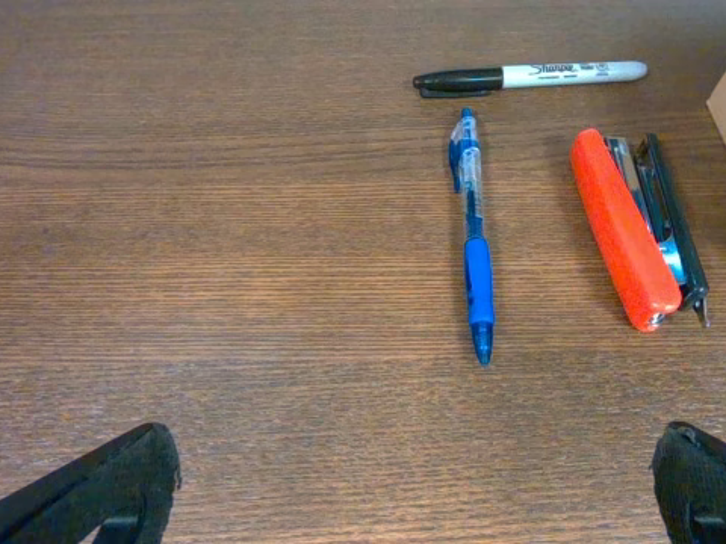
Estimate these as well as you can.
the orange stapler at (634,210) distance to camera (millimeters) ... 217
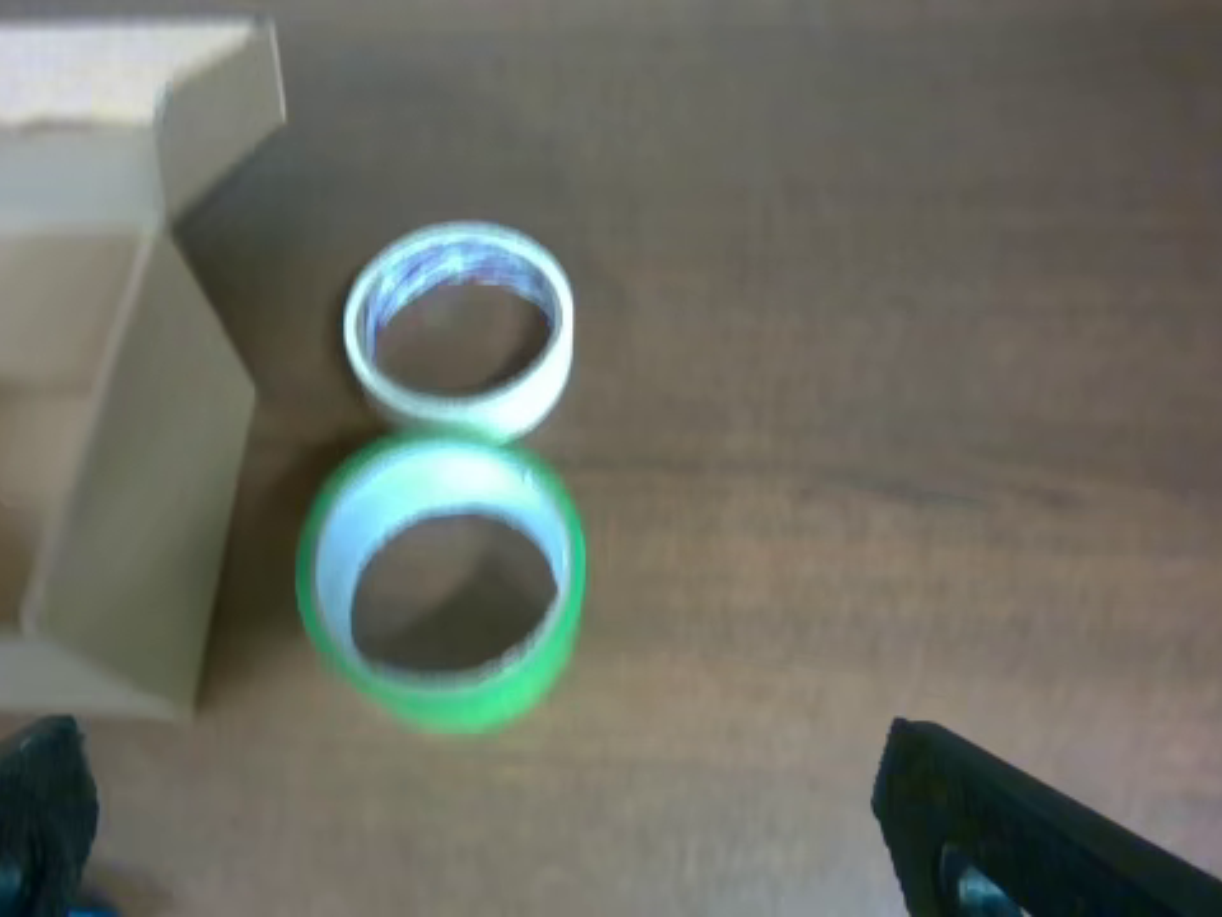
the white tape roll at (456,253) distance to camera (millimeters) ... 354
